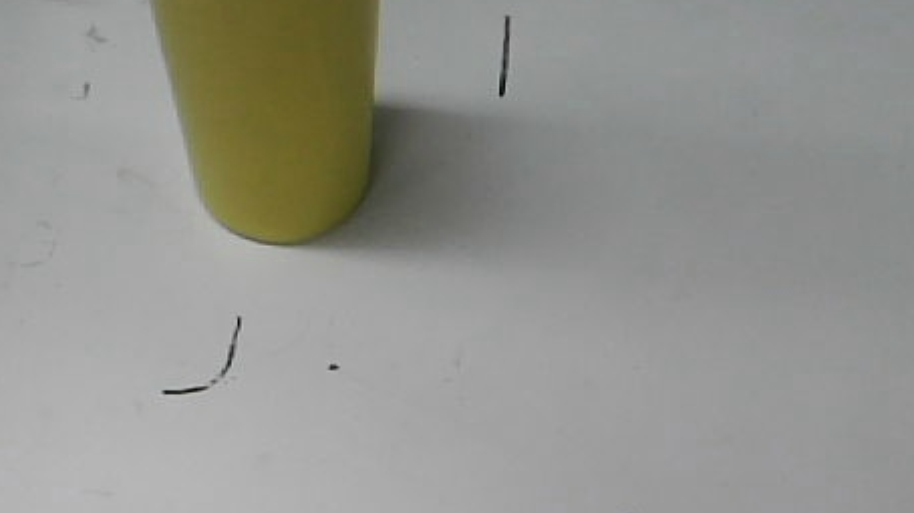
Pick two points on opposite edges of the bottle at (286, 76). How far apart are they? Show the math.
Real size ~ 5.9 cm
Edge pixels: (170, 76), (375, 76)
Apparent size = 375 - 170 = 205 px
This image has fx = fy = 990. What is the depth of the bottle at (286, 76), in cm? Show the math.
Depth = focal length * real size / apparent size = 990 * 5.9 / 205 = 28.5 cm
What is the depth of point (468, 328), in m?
0.339
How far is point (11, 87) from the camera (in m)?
0.370
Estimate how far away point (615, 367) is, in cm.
33.5
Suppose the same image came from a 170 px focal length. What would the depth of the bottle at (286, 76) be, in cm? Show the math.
Depth = focal length * real size / apparent size = 170 * 5.9 / 205 = 4.9 cm
